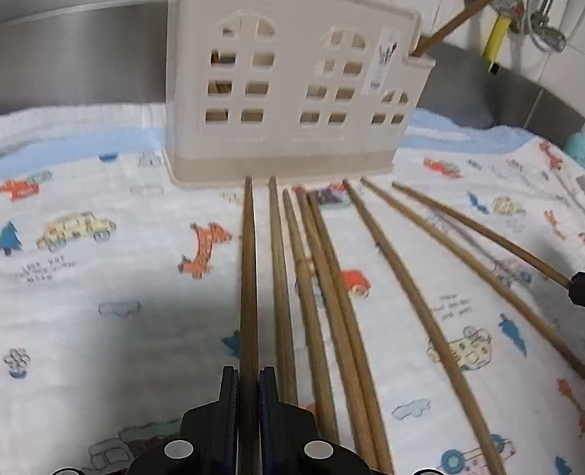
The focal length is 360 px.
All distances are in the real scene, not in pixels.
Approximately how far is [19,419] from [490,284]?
293 millimetres

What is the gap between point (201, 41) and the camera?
17.4 cm

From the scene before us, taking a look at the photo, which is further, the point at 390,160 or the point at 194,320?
the point at 390,160

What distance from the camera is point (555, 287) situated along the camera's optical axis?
0.860 feet

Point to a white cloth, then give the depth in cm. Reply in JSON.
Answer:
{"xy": [10, 287], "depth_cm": 15.1}

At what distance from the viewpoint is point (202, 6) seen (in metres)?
0.16

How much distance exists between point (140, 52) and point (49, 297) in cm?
21.5

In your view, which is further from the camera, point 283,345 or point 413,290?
point 413,290

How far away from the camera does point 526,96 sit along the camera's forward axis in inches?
20.32

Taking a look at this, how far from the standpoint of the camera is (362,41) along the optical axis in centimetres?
20.5

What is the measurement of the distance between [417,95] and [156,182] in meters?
0.21

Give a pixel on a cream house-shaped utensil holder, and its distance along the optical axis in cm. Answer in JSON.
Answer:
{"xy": [287, 81], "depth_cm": 21.0}

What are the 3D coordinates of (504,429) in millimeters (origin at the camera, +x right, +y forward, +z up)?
(121, 156, -99)

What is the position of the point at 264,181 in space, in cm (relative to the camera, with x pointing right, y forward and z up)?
(-1.9, 25.8, 4.0)

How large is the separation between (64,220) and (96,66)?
0.477 feet

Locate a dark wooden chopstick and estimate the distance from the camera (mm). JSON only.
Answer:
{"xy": [248, 317], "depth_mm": 174}

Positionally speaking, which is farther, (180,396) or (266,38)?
(266,38)

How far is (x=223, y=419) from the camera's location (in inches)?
3.34

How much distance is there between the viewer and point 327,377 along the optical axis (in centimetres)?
15.9

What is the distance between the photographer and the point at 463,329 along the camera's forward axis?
0.20 metres
